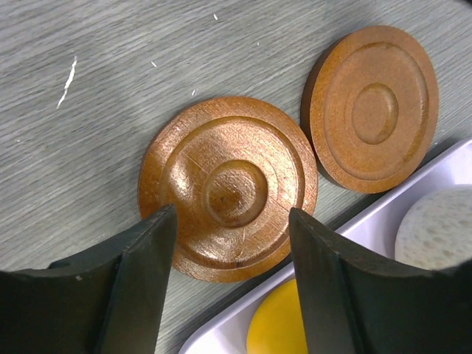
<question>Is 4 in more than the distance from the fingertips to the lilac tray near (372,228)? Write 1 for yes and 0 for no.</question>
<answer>0</answer>
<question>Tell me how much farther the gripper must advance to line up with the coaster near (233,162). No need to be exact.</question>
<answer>Approx. 3 cm</answer>
